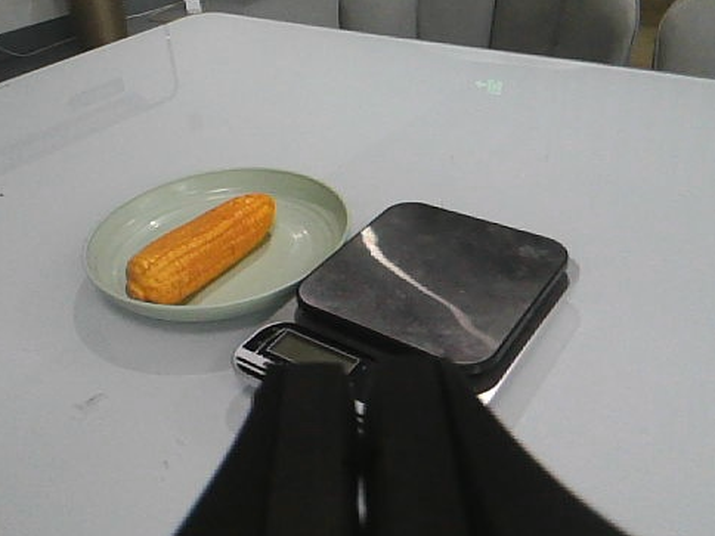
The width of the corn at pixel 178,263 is 44mm.
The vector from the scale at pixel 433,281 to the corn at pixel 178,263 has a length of 172mm.
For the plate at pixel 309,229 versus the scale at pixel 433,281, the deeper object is the plate.
